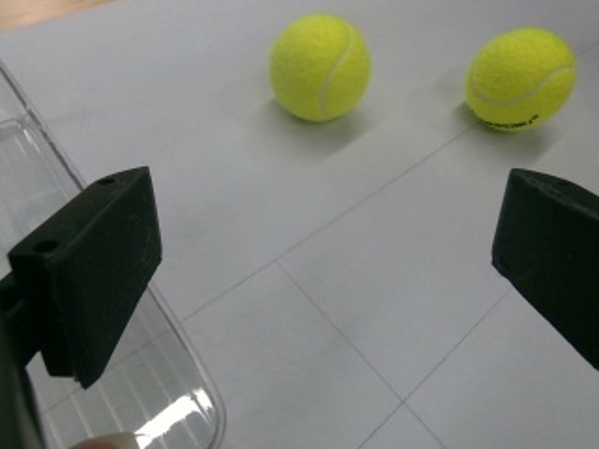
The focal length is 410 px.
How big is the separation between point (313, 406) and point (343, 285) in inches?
2.35

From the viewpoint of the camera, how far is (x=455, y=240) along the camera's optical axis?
0.746 ft

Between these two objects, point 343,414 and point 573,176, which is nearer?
point 343,414

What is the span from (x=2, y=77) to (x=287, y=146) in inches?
8.36

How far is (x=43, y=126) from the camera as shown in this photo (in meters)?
0.256

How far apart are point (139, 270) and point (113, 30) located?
1.039 ft

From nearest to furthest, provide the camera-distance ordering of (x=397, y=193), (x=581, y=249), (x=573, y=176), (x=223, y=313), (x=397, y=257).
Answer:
(x=581, y=249) < (x=223, y=313) < (x=397, y=257) < (x=397, y=193) < (x=573, y=176)

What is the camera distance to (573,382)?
18.5 cm

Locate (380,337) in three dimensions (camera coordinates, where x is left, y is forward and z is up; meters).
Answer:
(-0.038, 0.189, -0.053)

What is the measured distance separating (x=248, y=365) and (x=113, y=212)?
116mm

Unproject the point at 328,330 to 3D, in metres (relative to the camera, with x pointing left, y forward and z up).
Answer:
(-0.013, 0.188, -0.049)

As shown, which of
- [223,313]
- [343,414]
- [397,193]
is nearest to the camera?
[343,414]

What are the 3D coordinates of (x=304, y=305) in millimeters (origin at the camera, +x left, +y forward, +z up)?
(-2, 194, -39)

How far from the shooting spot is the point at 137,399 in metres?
0.164

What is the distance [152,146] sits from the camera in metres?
0.250

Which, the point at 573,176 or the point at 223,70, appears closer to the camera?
the point at 573,176

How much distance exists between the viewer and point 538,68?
0.804ft

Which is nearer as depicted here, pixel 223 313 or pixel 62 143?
pixel 223 313

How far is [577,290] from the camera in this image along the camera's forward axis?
7.5cm

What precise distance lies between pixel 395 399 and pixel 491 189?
14.9 cm

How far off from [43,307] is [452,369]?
170 mm

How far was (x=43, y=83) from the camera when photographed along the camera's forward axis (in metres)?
0.284

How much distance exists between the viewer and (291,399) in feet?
0.554
